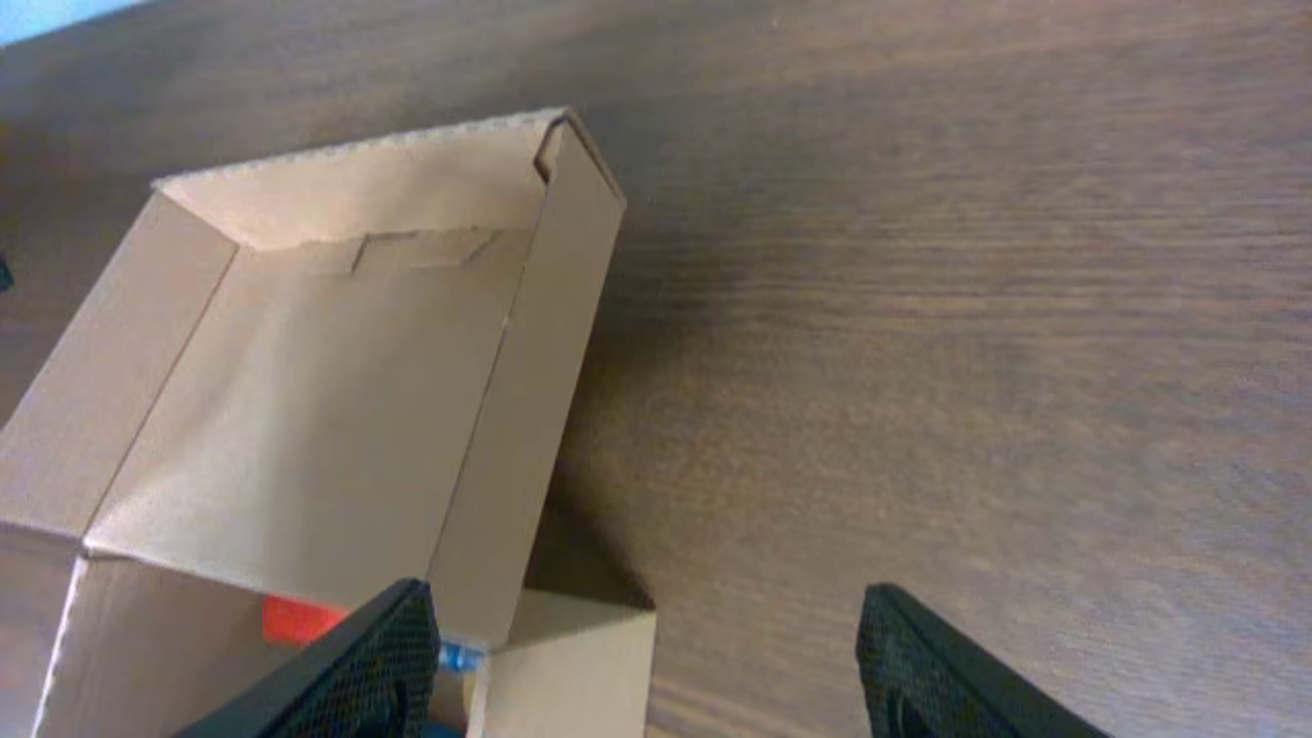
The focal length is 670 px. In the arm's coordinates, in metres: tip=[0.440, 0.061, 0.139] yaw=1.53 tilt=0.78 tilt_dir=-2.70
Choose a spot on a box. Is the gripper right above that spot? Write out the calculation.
Box: pixel (279, 437)
Where the gripper would land: (831, 565)
Error right in the image ≈ -0.168 m
Error up in the image ≈ 0.041 m
Image right, in the arm's axes = (cos(yaw), sin(yaw)) = (cos(1.53), sin(1.53)) = (0.041, 0.999)
Image up, in the arm's axes = (-sin(yaw), cos(yaw)) = (-0.999, 0.041)
Move = error right × image right + error up × image up = -0.168 × (0.041, 0.999) + 0.041 × (-0.999, 0.041) = (-0.048, -0.166) m
New position = tip + move = (0.440, 0.061) + (-0.048, -0.166) = (0.392, -0.105) m
Length of the move = √((-0.048)² + (-0.166)²) = 0.173 m
Lined up (within 0.02 m)? 0.173 ≥ 0.02, so no
